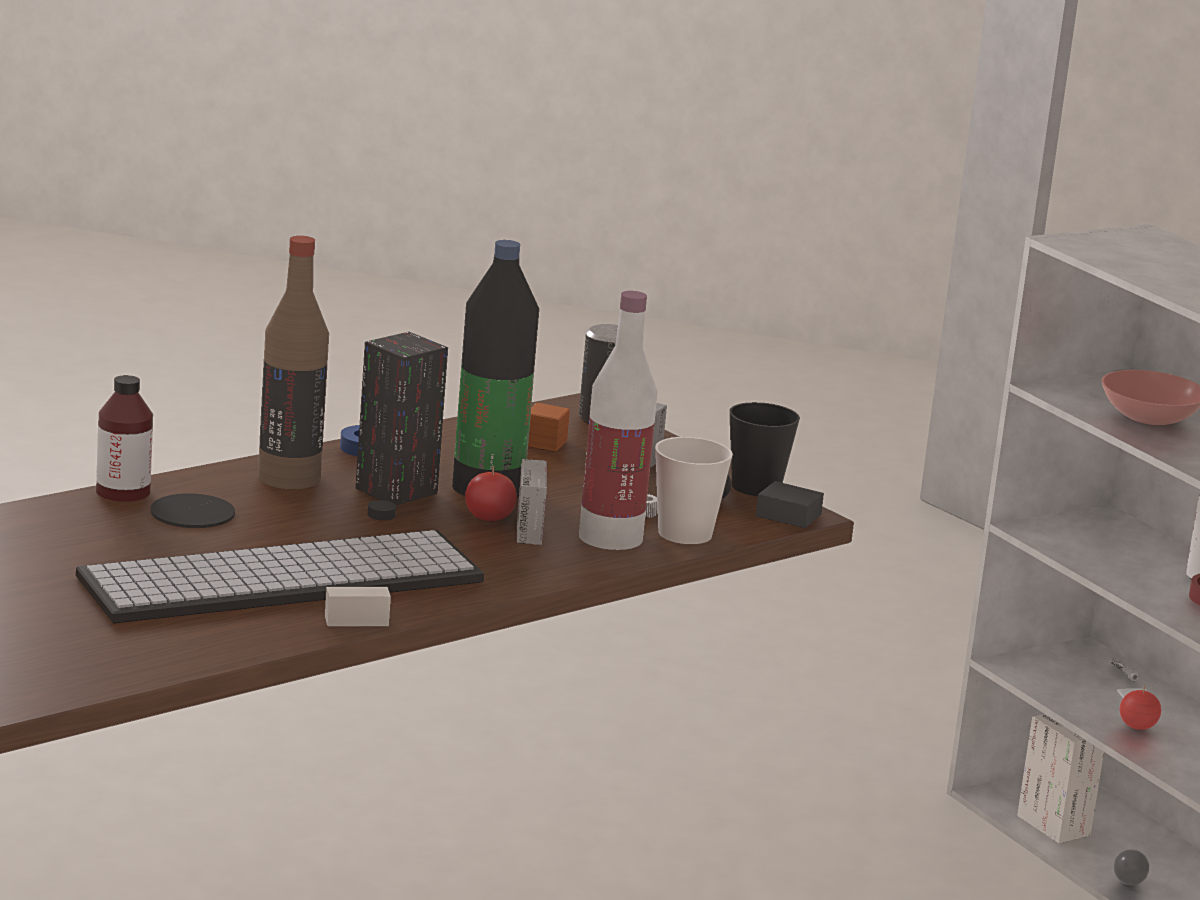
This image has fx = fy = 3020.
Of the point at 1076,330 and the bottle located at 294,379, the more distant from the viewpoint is the point at 1076,330.
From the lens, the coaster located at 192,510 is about 3.52 m away.
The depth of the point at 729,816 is 4.66 m.
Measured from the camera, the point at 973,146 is 5.75 m away.
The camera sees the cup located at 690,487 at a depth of 3.53 m.
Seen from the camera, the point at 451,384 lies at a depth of 6.42 m.
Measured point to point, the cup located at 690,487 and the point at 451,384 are 2.93 m apart.
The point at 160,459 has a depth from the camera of 5.86 m.
